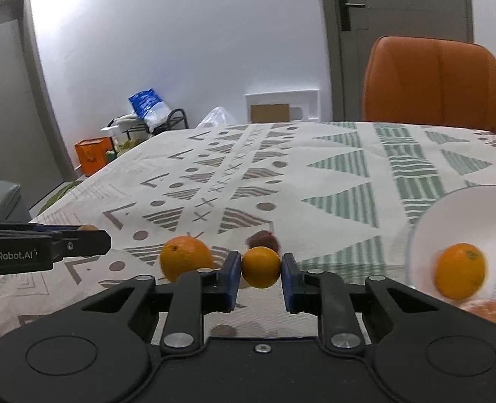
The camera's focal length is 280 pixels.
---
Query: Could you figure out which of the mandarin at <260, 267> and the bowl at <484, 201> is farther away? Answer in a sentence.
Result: Between the mandarin at <260, 267> and the bowl at <484, 201>, the greater distance from the camera belongs to the bowl.
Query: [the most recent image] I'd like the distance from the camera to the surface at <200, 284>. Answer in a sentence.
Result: The camera is separated from the surface at <200, 284> by 0.086 metres.
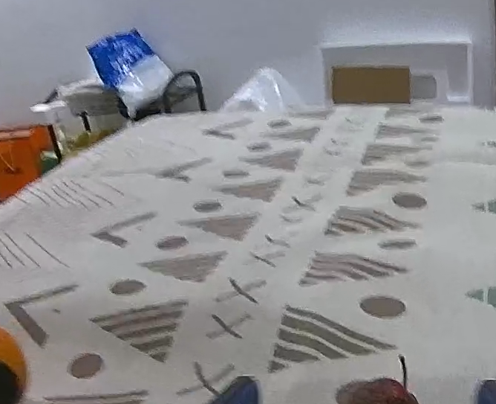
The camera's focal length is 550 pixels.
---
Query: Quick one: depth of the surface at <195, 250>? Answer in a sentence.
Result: The surface at <195, 250> lies at roughly 0.298 metres from the camera.
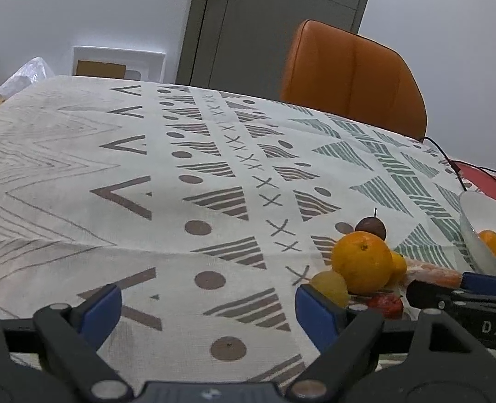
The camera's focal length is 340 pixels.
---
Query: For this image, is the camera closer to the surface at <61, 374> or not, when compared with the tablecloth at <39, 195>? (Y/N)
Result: Y
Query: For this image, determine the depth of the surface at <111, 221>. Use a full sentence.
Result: The camera's distance to the surface at <111, 221> comes out to 0.206 metres.
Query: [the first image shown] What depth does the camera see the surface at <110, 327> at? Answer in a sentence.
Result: The estimated depth of the surface at <110, 327> from the camera is 0.059 metres.
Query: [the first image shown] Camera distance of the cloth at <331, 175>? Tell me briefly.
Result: The depth of the cloth at <331, 175> is 0.317 metres.
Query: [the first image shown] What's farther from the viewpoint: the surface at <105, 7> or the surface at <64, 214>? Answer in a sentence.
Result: Between the surface at <64, 214> and the surface at <105, 7>, the one that lies farther from the camera is the surface at <105, 7>.
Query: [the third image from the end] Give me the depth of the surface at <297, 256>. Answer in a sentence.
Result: In camera coordinates, the surface at <297, 256> has a depth of 0.221 metres.
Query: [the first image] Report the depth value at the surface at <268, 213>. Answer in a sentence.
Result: Seen from the camera, the surface at <268, 213> lies at a depth of 0.278 metres.
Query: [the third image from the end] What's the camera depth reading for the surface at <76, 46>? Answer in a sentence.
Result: Along the camera's viewing axis, the surface at <76, 46> is 1.864 metres out.
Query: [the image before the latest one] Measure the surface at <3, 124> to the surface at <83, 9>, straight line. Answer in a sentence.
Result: Taking depth into account, the surface at <3, 124> and the surface at <83, 9> are 0.818 metres apart.
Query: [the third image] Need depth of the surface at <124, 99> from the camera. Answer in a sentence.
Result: The estimated depth of the surface at <124, 99> from the camera is 0.391 metres.
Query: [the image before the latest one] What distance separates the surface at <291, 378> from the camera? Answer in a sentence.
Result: Along the camera's viewing axis, the surface at <291, 378> is 0.202 metres out.
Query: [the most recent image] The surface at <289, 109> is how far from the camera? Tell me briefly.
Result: The surface at <289, 109> sits 0.512 metres from the camera.
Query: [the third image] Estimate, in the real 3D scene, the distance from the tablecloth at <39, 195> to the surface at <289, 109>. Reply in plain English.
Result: Straight-line distance, the tablecloth at <39, 195> to the surface at <289, 109>: 0.397 metres.
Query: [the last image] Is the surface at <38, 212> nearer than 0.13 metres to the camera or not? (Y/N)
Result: N
